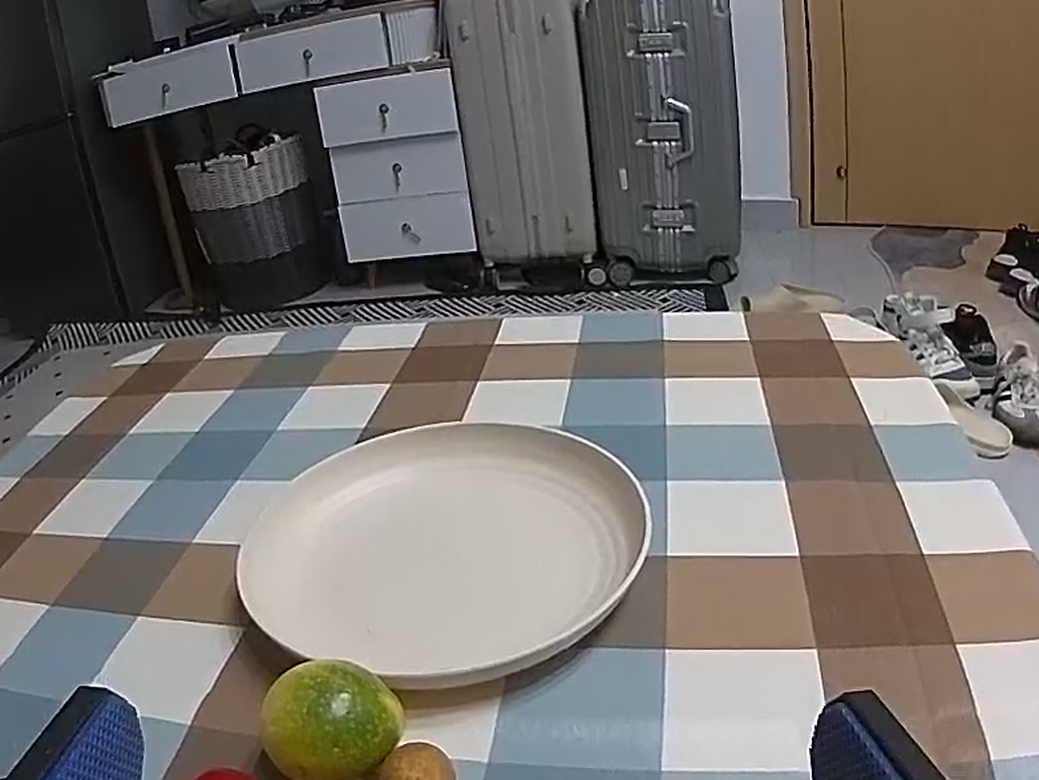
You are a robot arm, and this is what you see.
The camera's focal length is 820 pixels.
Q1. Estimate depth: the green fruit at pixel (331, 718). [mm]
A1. Approx. 278 mm.

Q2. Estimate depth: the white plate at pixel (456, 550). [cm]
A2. Approx. 42.2 cm.

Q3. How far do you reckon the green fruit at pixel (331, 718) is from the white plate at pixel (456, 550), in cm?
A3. Approx. 15.6 cm.

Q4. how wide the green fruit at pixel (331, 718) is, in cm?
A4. Approx. 4.8 cm.

